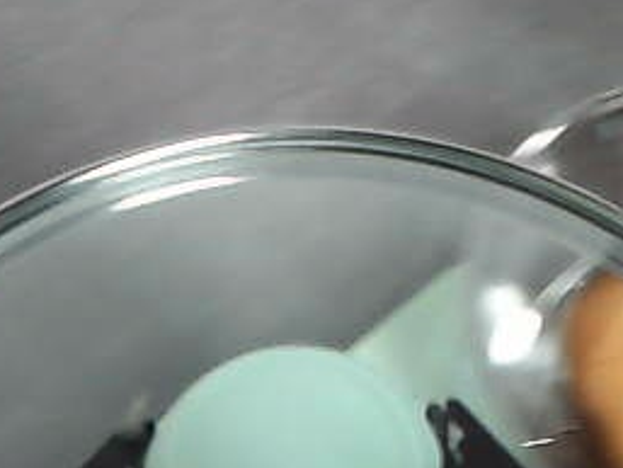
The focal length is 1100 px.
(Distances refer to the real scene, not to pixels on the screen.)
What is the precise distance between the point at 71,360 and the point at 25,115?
0.35 m

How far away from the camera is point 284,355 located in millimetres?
114

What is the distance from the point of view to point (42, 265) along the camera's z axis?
17.7 centimetres

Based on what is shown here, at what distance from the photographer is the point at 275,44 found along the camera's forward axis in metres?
0.52

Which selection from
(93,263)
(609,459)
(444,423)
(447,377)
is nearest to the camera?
(444,423)

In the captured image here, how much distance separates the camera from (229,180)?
0.18 meters

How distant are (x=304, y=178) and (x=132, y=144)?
322mm

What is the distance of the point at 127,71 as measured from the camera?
0.52m

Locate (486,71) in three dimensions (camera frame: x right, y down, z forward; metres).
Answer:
(0.082, -0.076, 0.513)

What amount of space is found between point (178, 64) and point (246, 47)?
0.03 m

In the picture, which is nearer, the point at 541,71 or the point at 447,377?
the point at 447,377

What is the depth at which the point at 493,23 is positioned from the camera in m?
0.53

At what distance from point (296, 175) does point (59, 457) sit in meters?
0.06

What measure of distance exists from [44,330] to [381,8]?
15.14 inches

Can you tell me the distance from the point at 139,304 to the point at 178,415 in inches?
3.04

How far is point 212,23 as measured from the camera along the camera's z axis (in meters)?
0.53

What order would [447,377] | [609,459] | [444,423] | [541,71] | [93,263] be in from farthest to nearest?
[541,71], [447,377], [609,459], [93,263], [444,423]

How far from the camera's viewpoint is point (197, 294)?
0.19 m

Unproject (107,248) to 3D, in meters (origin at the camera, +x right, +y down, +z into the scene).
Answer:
(-0.034, 0.002, 0.181)

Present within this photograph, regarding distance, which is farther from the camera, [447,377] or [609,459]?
[447,377]

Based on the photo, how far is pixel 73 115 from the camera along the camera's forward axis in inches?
19.94

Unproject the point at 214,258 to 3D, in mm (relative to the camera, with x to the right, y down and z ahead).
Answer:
(-17, 4, 190)

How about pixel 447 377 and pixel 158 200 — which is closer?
pixel 158 200
